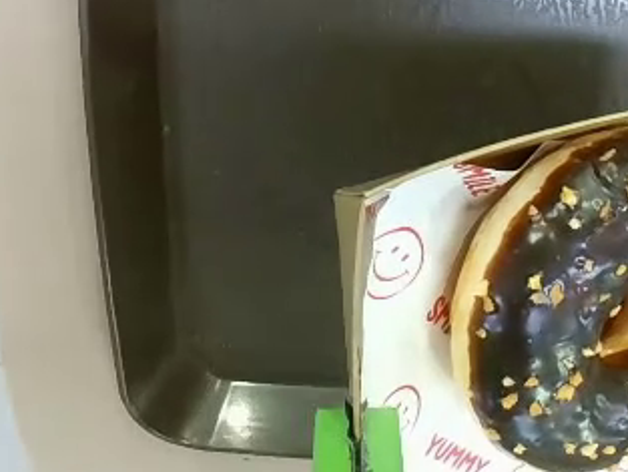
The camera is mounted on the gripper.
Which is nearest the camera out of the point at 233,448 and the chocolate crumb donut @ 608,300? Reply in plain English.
Depth-wise, of the point at 233,448 and the chocolate crumb donut @ 608,300, the nearer is the chocolate crumb donut @ 608,300.
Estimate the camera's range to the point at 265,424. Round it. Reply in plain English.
From the viewpoint of this photo, the point at 265,424 is 29 centimeters away.
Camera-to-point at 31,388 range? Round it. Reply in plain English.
From the lens, the point at 31,388 is about 31 centimeters away.
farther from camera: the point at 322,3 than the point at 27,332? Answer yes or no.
No.
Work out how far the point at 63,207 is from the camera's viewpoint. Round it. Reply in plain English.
The point at 63,207 has a depth from the camera of 27 centimeters.
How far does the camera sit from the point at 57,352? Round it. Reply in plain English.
From the look of it, the point at 57,352 is 30 centimeters from the camera.
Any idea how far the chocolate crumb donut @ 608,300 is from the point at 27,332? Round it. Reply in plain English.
A string stretched from the chocolate crumb donut @ 608,300 to the point at 27,332 would measure 25 centimeters.
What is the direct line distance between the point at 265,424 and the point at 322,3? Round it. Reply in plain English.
The real-world distance between the point at 265,424 and the point at 322,3 is approximately 17 centimeters.
